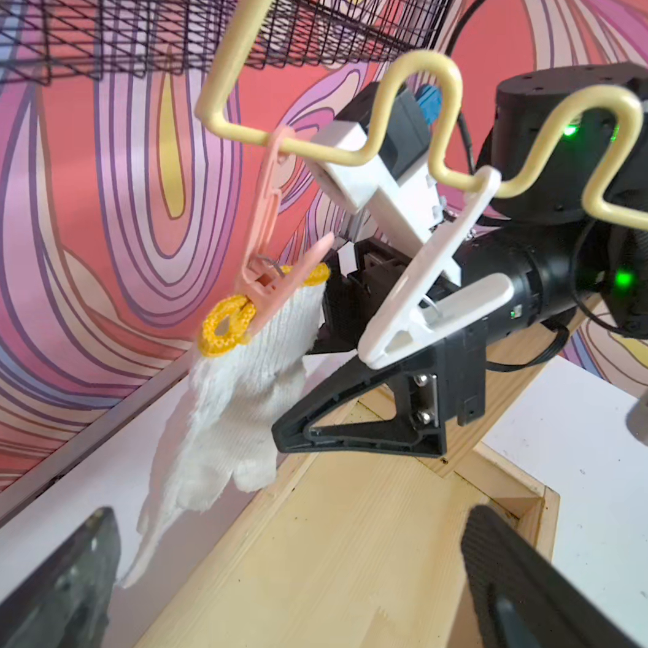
> Nudging the white clip at (407, 328) sideways with fingers on its left side in the camera's view: toward the gripper or away from the gripper?
away from the gripper
> If the pink clip at (263, 282) were shoved sideways into the white clip at (407, 328), which side of the pink clip at (263, 282) would take the hit, right or left, as the camera sees it?
right
